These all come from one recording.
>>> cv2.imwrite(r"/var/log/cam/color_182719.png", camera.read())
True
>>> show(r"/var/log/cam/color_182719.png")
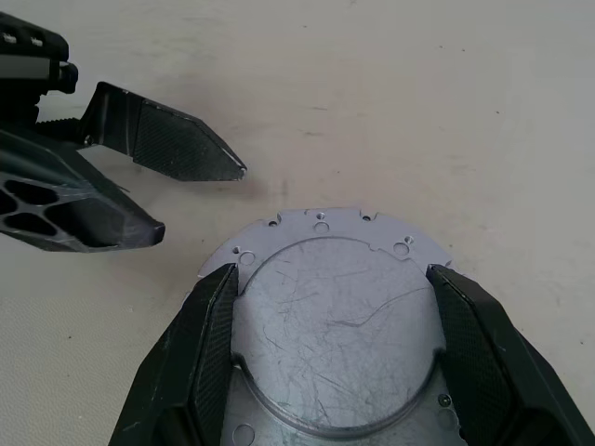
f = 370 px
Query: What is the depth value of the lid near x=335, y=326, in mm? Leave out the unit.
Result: 94
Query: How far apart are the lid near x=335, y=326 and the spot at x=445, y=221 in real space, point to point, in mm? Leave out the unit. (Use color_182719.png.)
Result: 87
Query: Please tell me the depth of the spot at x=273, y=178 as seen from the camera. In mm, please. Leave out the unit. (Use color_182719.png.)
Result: 175
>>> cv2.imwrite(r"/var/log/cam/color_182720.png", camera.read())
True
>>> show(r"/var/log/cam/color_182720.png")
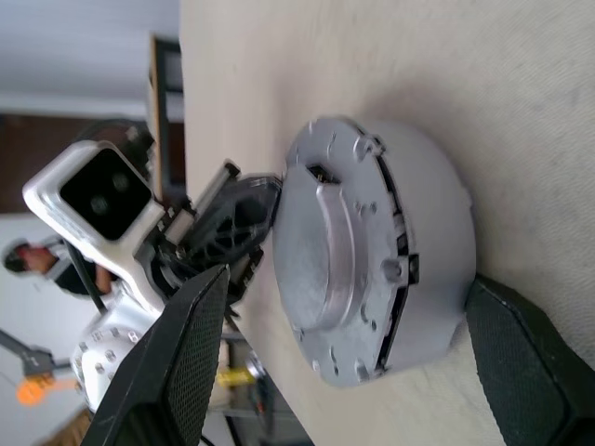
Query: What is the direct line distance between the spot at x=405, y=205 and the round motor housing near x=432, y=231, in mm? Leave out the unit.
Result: 9
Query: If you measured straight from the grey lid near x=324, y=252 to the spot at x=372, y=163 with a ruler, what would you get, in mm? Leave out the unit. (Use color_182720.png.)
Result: 27
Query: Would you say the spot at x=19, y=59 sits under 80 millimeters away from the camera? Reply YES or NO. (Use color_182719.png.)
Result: NO
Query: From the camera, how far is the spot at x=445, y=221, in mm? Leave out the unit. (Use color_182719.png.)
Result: 156
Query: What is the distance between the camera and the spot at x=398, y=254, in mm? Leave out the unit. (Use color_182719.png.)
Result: 109
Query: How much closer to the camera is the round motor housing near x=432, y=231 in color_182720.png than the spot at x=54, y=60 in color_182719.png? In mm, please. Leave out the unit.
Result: 58
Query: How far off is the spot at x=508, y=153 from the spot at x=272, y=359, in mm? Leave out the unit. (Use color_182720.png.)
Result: 245
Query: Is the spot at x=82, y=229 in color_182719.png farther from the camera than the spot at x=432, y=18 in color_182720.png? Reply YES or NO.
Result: NO
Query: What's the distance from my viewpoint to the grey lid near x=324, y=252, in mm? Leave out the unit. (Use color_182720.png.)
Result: 100
